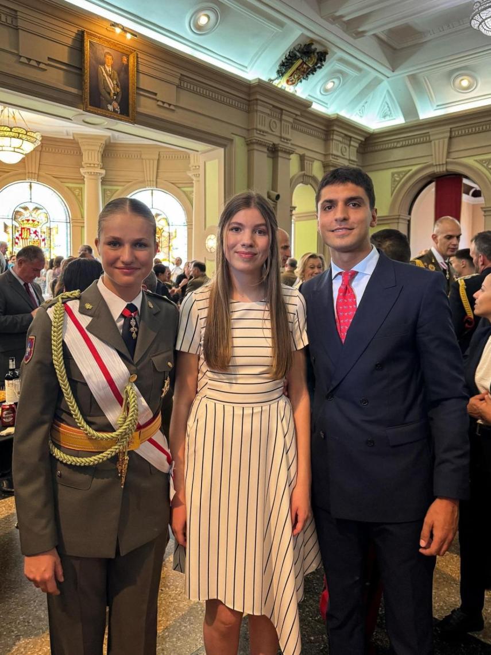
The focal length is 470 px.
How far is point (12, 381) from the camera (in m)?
2.584
